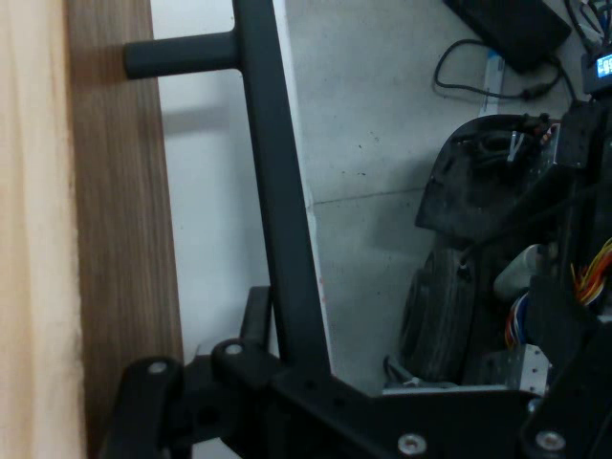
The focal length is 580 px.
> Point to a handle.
[277, 191]
